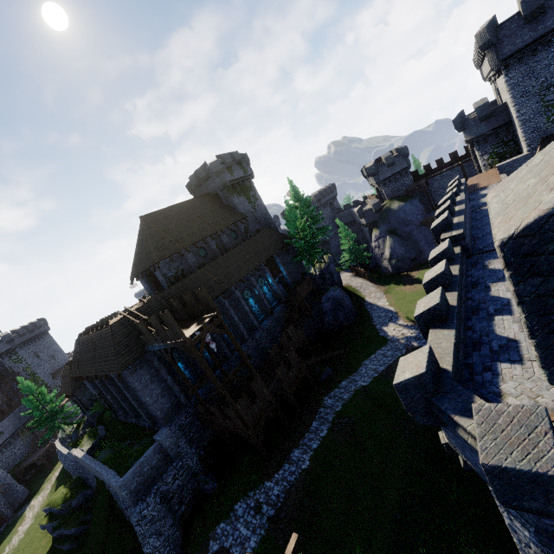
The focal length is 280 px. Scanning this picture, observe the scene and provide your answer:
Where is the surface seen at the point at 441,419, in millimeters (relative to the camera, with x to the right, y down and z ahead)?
(5334, 4631, 9008)

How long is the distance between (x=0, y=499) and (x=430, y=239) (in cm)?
7361

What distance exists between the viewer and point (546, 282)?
1.76 metres

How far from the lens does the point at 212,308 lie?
2025cm

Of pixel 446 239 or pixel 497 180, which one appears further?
pixel 497 180

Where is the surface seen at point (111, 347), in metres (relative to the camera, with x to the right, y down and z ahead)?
(-13.26, 5.64, 22.16)

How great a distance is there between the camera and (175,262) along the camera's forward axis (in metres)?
29.9

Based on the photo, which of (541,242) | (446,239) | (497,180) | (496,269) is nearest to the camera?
(541,242)

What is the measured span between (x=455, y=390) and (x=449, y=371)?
0.84 metres

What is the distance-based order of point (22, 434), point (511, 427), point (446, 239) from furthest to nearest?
point (22, 434)
point (446, 239)
point (511, 427)

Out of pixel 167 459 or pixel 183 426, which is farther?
pixel 183 426

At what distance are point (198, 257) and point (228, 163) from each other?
15.1 m

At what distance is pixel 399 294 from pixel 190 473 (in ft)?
107

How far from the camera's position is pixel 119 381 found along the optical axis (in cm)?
2233

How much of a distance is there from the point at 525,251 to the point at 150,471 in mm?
25465

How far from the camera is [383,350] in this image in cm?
2972

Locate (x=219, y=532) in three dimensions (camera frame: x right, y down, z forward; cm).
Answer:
(-360, 1602, 1734)

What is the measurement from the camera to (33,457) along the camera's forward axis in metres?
45.1

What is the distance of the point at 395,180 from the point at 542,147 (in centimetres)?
2087

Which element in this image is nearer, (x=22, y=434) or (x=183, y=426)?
(x=183, y=426)

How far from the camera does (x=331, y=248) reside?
220 ft

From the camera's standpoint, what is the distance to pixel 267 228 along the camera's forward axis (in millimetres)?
40125

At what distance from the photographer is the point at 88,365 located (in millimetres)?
26141
